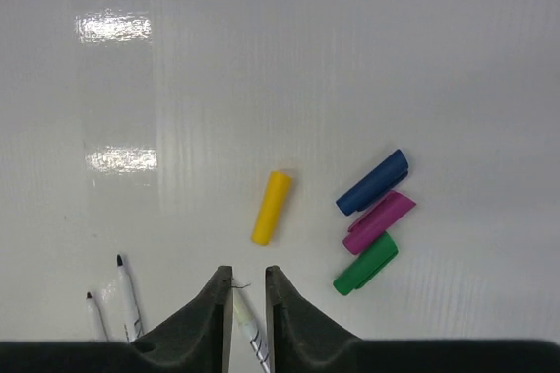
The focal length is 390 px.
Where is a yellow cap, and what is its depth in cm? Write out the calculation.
Location: (279, 183)
Endpoints: (260, 245), (282, 173)
Size in pixels = √((282 − 260)² + (245 − 173)²) = 75 px
Real size ≈ 4.1 cm
Distance from the camera = focal length × real size / size in pixels = 390 × 4.1 / 75 = 21.3 cm
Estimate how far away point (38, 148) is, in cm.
23.9
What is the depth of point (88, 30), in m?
0.22
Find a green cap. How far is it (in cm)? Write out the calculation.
Location: (375, 257)
Endpoints: (339, 292), (393, 240)
Size in pixels = √((393 − 339)² + (292 − 240)²) = 75 px
Real size ≈ 4.1 cm
Distance from the camera = focal length × real size / size in pixels = 390 × 4.1 / 75 = 21.3 cm
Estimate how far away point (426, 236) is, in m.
0.21
